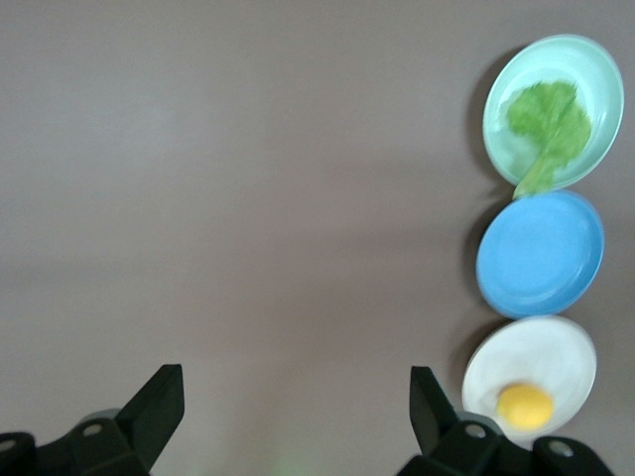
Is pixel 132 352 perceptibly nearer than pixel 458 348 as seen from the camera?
Yes

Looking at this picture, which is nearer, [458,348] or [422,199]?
[422,199]

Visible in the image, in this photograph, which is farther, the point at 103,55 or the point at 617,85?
the point at 617,85

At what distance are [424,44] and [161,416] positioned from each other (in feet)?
1.730

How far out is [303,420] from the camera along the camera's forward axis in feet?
2.082

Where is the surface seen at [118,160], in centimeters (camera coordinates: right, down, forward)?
(-26.8, -10.9, 50.6)

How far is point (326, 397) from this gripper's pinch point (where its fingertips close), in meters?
0.501

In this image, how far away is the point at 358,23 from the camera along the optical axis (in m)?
0.490

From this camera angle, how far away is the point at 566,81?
52.3cm

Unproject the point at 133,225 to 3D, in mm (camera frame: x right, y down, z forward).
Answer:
(-259, -23, 529)

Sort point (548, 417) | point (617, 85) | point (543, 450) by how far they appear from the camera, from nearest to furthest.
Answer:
point (543, 450) < point (617, 85) < point (548, 417)

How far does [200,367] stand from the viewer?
59.3cm

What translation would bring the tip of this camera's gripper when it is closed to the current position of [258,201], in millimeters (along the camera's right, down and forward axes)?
(-76, -119, 371)

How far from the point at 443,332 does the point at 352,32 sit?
18.14 inches

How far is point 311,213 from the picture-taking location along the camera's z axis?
0.547 metres

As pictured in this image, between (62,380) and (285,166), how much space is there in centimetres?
46.9

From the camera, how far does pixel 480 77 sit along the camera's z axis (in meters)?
0.521

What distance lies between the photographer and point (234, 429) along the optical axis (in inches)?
24.69

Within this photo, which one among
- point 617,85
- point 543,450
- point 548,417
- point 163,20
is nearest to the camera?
point 543,450

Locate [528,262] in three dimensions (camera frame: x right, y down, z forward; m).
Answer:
(0.320, 0.031, 0.589)

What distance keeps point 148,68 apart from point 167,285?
29.1 cm

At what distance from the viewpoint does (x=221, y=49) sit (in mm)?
484

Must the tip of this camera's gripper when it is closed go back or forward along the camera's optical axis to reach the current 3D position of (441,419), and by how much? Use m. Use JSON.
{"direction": "back", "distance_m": 0.050}

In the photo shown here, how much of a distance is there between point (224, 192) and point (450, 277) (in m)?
0.360

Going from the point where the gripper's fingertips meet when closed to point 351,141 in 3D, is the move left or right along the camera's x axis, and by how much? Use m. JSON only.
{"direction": "right", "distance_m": 0.053}

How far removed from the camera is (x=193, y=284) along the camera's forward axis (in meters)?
0.558

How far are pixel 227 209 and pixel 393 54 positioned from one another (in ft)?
0.998
